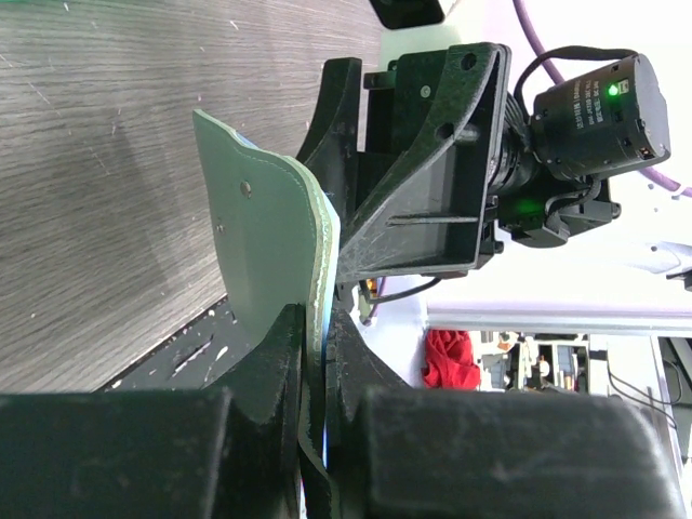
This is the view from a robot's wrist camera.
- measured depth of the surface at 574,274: 31 in.
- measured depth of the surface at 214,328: 12 in.
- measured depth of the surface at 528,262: 32 in.
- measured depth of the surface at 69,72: 8 in.
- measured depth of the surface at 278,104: 15 in.
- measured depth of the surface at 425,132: 8 in.
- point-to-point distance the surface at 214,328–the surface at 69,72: 7 in.
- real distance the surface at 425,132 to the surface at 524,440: 7 in.
